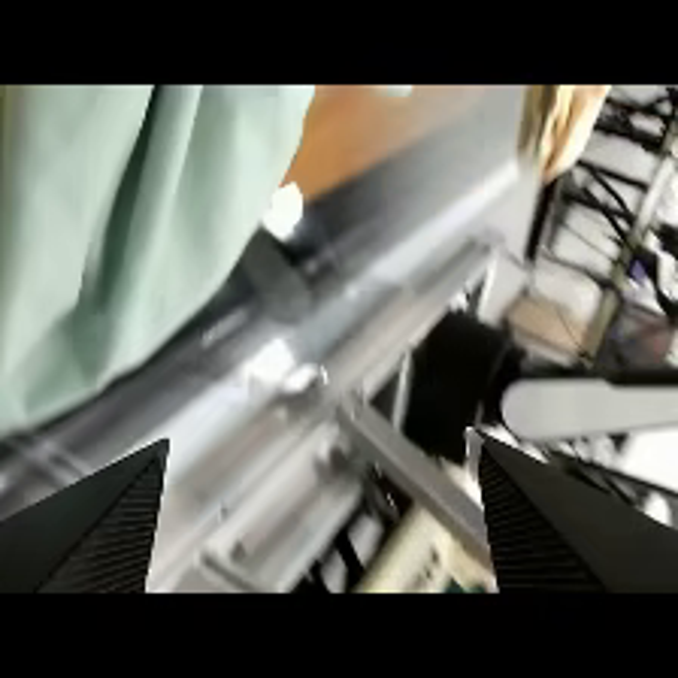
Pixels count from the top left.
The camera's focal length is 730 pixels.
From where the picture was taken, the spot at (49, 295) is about 282 millimetres away.
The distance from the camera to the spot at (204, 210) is 347 millimetres.
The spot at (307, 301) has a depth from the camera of 496 millimetres.
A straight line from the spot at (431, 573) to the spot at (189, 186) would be 833 millimetres long.
